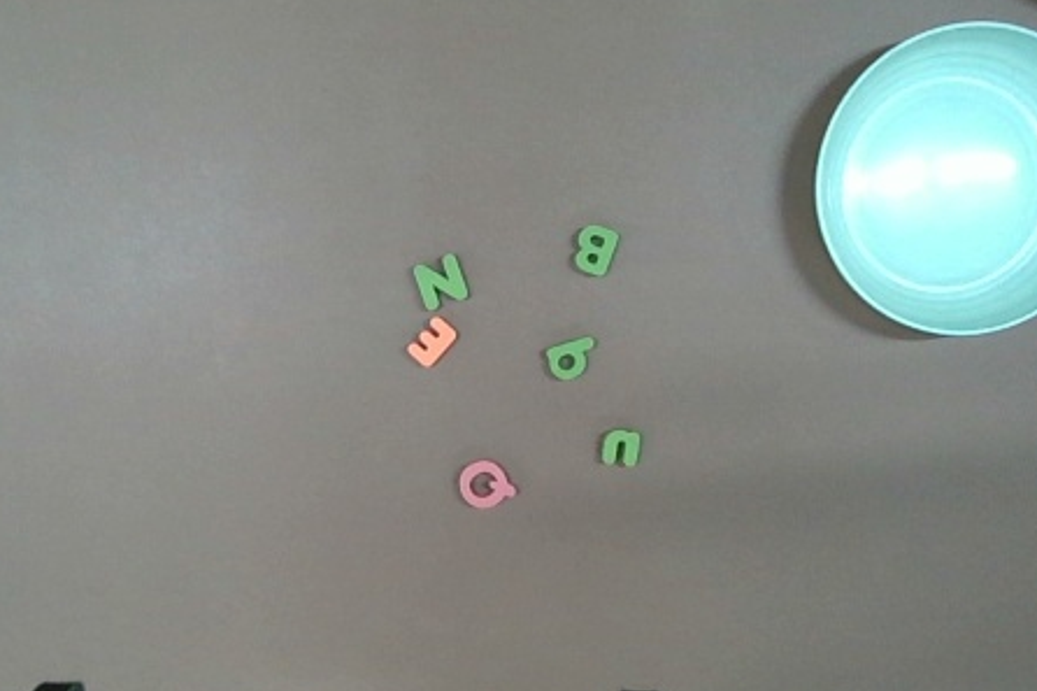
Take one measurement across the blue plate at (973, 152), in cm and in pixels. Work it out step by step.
True size: about 19.8 cm
Opposite edges: (970, 24), (970, 333)
Apparent size = 333 - 24 = 309 px
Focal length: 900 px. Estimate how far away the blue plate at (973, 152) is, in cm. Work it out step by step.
Depth = focal length * true size / apparent size = 900 * 19.8 / 309 = 57.7 cm
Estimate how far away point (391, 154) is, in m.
0.604
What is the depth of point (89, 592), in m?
0.641
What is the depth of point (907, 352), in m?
0.615
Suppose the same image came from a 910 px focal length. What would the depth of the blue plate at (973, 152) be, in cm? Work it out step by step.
Depth = focal length * true size / apparent size = 910 * 19.8 / 309 = 58.3 cm
